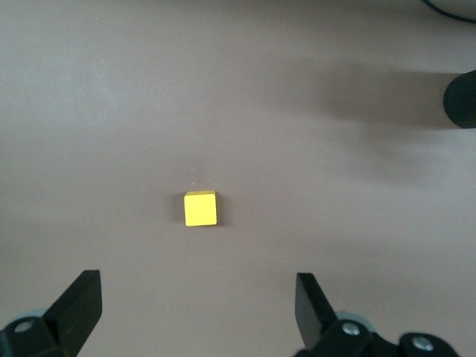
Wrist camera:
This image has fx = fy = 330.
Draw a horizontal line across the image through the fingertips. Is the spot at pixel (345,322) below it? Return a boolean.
True

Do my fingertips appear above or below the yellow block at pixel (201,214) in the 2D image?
Below

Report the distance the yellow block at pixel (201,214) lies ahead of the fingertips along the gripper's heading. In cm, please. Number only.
35.7

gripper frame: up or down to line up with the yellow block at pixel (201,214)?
down

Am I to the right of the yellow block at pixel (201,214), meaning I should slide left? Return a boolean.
True

